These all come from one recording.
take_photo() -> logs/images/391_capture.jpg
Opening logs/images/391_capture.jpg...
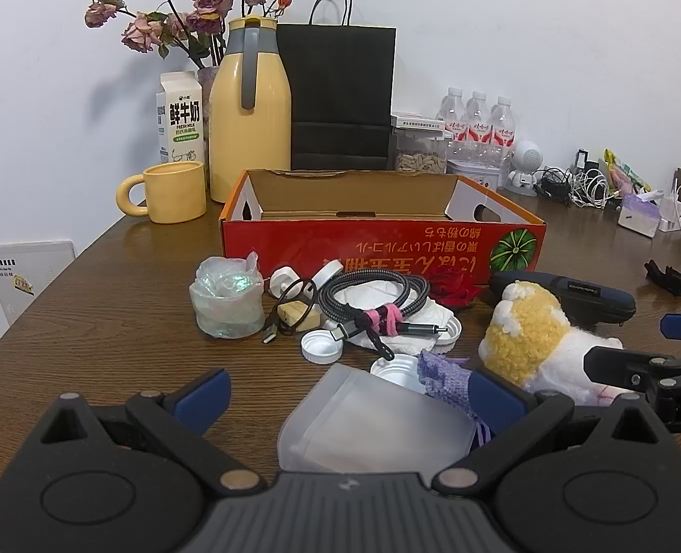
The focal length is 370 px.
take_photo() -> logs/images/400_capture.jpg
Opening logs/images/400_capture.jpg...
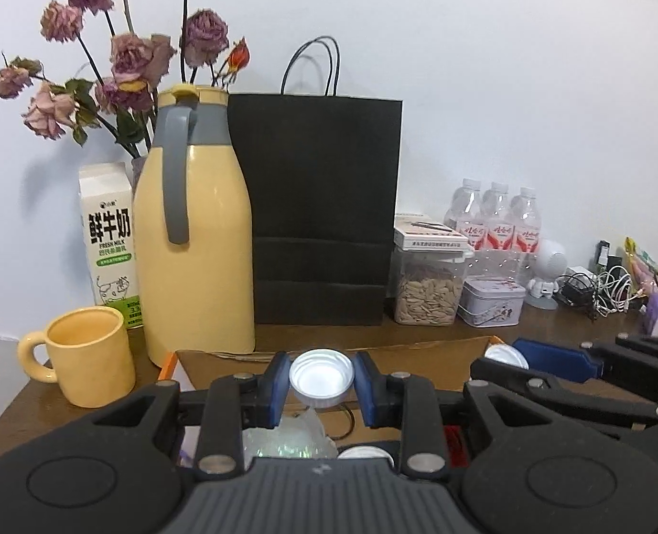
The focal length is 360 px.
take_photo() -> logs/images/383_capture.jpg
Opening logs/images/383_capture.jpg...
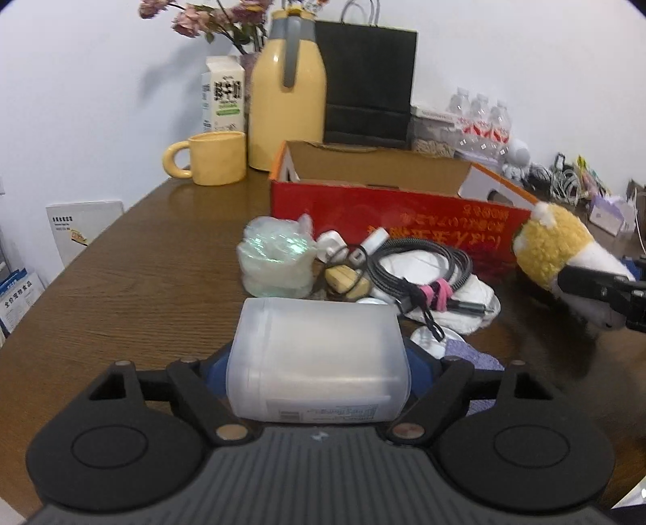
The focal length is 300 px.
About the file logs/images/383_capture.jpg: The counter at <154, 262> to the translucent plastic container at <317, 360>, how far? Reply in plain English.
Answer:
The distance from the counter at <154, 262> to the translucent plastic container at <317, 360> is 0.222 m.
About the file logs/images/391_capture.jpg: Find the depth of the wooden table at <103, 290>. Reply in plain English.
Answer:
The range from the camera to the wooden table at <103, 290> is 0.333 m.
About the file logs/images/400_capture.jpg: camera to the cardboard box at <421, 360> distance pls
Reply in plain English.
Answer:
From where the picture was taken, the cardboard box at <421, 360> is about 0.342 m away.
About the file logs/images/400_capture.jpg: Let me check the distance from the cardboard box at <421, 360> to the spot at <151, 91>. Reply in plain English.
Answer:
Between the cardboard box at <421, 360> and the spot at <151, 91>, the distance is 0.426 m.
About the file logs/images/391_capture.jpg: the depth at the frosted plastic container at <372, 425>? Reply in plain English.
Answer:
The depth of the frosted plastic container at <372, 425> is 0.162 m.
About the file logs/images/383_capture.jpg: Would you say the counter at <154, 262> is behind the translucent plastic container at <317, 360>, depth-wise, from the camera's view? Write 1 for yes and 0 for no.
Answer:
1
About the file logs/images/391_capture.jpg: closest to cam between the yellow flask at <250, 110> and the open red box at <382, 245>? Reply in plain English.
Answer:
Of the yellow flask at <250, 110> and the open red box at <382, 245>, the lower depth value goes to the open red box.
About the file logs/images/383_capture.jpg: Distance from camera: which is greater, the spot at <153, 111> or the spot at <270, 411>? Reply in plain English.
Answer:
Of the two, the spot at <153, 111> and the spot at <270, 411>, the farther is the spot at <153, 111>.
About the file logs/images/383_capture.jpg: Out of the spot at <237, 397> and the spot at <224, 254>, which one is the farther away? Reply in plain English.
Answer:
Of the pair the spot at <237, 397> and the spot at <224, 254>, the one farther out is the spot at <224, 254>.
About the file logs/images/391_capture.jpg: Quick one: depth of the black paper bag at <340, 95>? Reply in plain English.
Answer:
From where the picture was taken, the black paper bag at <340, 95> is about 0.655 m away.
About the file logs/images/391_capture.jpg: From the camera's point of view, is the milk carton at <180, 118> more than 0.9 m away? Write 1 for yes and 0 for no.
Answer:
0
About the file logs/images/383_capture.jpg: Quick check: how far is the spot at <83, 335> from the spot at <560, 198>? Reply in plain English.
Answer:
The actual distance between the spot at <83, 335> and the spot at <560, 198> is close to 1.055 m.
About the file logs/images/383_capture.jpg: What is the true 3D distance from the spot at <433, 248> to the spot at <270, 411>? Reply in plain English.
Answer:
A straight line from the spot at <433, 248> to the spot at <270, 411> would be 0.203 m long.
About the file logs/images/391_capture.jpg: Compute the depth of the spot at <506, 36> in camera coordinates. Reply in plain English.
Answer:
Looking through the camera, the spot at <506, 36> is about 0.694 m away.
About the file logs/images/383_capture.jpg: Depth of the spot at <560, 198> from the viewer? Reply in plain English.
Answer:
Measured from the camera, the spot at <560, 198> is 0.670 m away.
